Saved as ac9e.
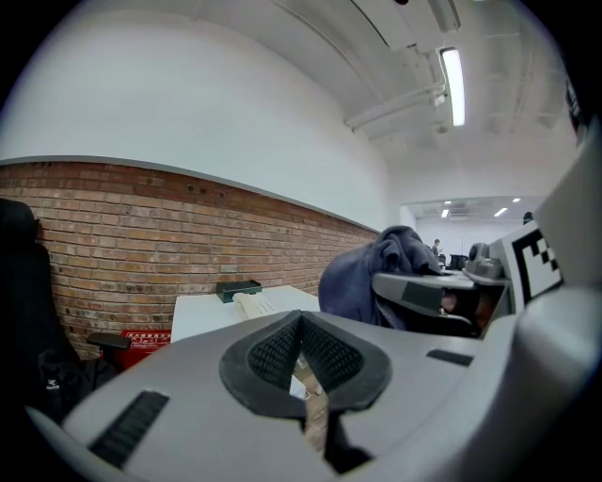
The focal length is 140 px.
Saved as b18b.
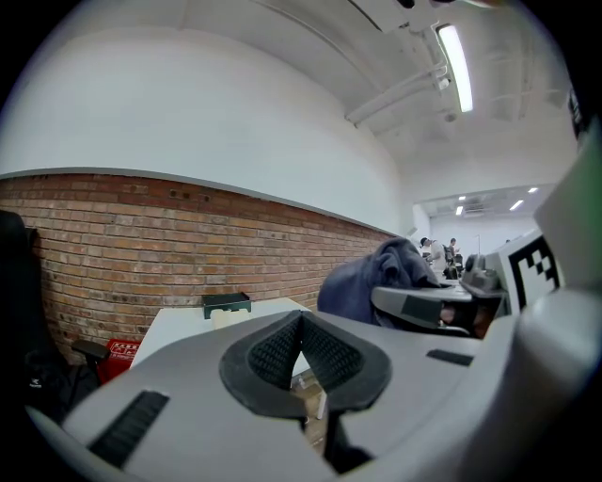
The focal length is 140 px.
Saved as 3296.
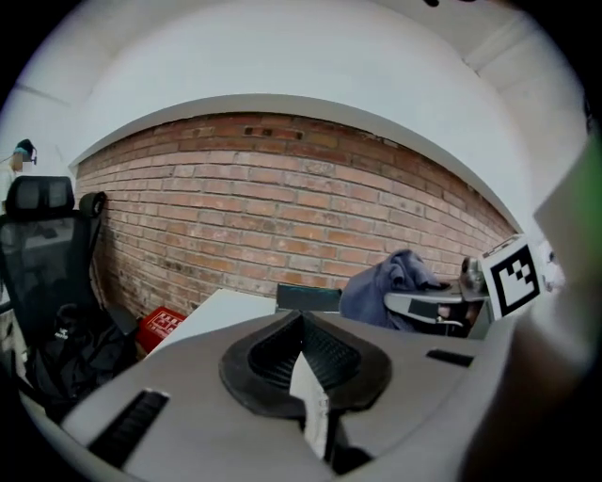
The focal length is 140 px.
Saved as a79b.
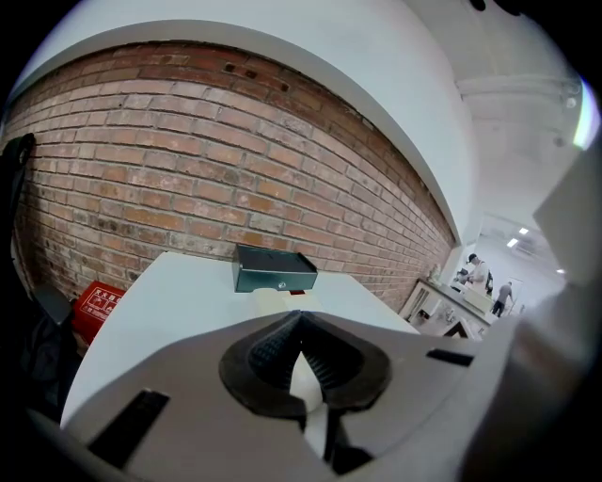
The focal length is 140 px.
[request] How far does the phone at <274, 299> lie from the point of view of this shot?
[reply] around 0.24 metres
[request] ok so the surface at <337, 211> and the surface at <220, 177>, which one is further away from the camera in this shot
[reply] the surface at <337, 211>
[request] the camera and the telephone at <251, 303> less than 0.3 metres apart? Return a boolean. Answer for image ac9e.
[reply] false
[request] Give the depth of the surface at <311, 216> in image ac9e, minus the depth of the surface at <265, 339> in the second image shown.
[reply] 1.27 metres
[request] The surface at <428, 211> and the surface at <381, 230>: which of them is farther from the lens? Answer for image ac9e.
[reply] the surface at <428, 211>
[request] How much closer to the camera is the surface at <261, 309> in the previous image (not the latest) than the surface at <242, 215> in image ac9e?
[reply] 0.46 metres
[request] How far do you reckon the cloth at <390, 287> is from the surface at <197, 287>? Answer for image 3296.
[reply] around 0.68 metres
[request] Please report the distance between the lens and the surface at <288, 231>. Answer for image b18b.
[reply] around 1.05 metres
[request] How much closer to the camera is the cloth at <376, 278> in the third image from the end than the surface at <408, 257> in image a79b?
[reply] 0.82 metres
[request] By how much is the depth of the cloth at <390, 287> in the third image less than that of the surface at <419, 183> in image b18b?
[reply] 2.11 metres
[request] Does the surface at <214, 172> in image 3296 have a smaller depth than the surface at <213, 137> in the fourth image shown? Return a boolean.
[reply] false
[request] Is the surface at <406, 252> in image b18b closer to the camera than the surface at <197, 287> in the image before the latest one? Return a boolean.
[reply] true
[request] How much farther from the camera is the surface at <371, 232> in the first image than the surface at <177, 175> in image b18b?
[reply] 1.78 metres
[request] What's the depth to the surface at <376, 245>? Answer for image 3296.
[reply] around 0.51 metres
